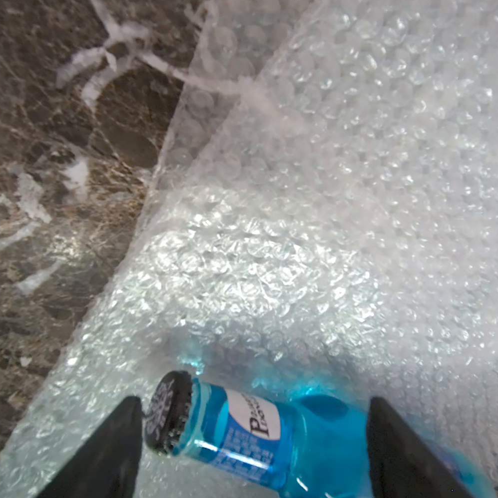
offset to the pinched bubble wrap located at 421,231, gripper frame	right 8.3 cm / up 1.1 cm / forward 8.3 cm
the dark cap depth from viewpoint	12.5 cm
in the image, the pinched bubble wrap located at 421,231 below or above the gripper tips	above
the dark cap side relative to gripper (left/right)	left
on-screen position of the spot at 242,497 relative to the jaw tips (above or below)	below
